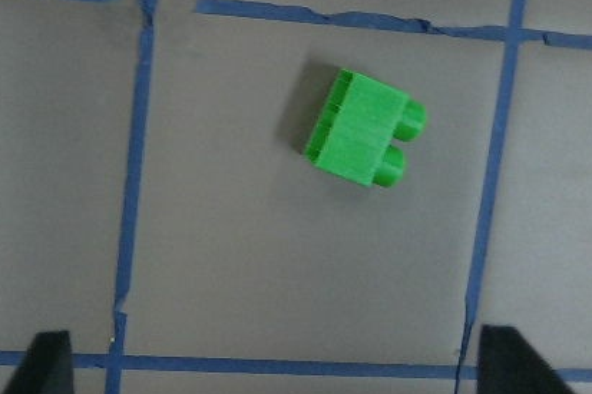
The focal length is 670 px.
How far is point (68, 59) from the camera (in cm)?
41.3
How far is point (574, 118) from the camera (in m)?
0.451
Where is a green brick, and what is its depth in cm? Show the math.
Location: (367, 112)
Edges: (347, 178), (387, 84)
Span in pixels = √((387 − 347)² + (178 − 84)²) = 102 px
True span ≈ 6.1 cm
Distance = focal length × true span ÷ span in pixels = 670 × 6.1 ÷ 102 = 40.1 cm
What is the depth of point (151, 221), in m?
0.433
